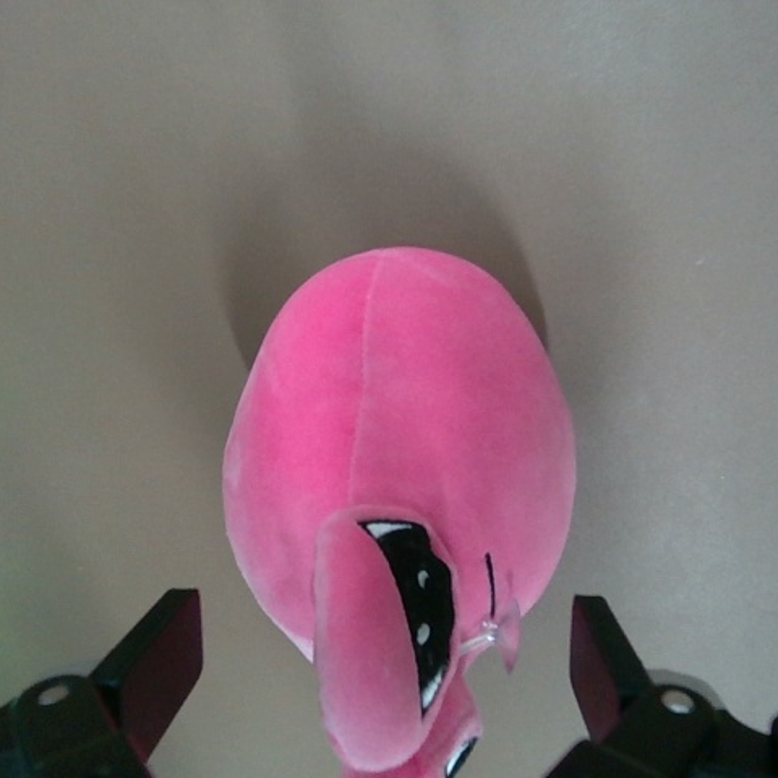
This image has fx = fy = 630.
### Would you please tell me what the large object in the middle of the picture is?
It is a pink plush toy with black and white details.

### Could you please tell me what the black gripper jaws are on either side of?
The lower part of a pink plush toy

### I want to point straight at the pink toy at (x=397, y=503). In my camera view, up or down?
Up

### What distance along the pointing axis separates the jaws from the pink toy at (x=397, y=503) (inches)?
0.9 in

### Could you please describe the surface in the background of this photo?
A plain greyish-beige surface

